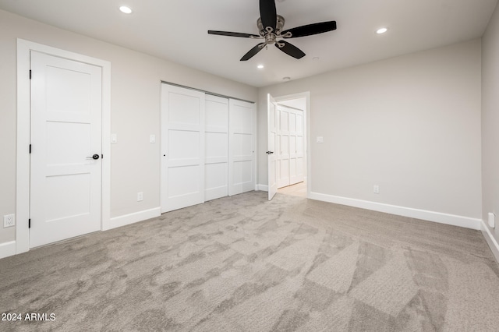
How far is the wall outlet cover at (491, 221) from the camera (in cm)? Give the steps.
Edge pixels: (491, 212), (491, 228)
Real size ≈ 16.9 cm
Size in the image = 228 − 212 = 16 px
Focal length ≈ 210 px
Depth = focal length × real size / size in the image = 210 × 16.9 / 16 = 221.8 cm
